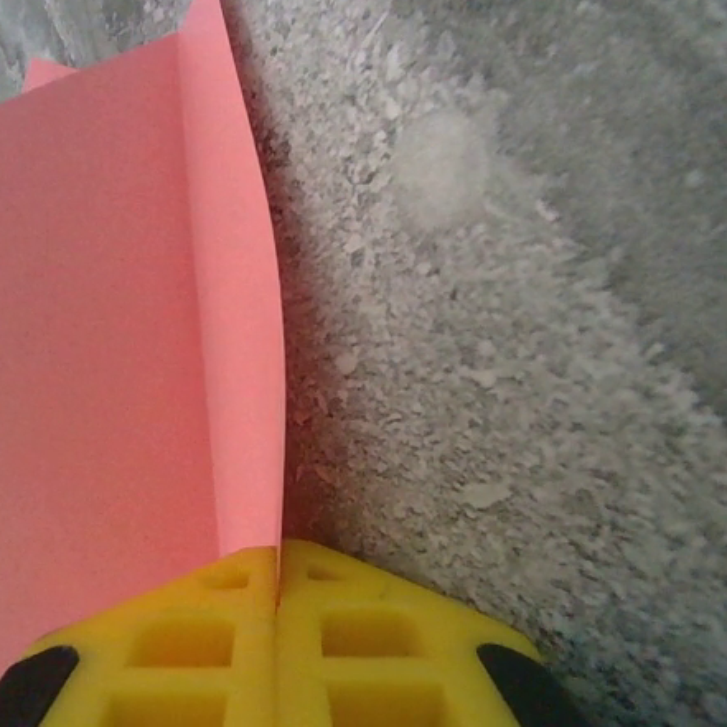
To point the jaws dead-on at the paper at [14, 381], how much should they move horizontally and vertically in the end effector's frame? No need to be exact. Move 4 centimetres left and 2 centimetres up.
